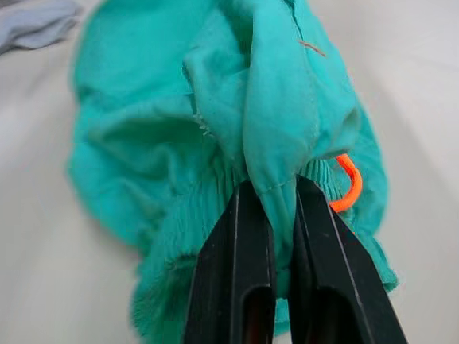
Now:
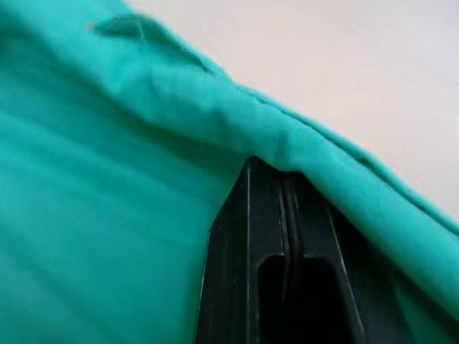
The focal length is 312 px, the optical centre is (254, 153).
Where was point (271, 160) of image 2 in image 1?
moved
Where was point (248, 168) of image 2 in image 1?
on the gripper
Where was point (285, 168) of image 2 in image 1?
moved
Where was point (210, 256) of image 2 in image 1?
on the gripper
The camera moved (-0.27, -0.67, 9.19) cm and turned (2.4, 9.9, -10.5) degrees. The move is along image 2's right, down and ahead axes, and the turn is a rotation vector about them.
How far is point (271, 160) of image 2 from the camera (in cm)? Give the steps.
In image 1: it moved, so can't triangulate
Estimated depth ≈ 6.9 cm
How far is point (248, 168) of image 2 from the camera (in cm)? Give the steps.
In image 1: it moves with the camera, so can't triangulate
Estimated depth ≈ 6.9 cm
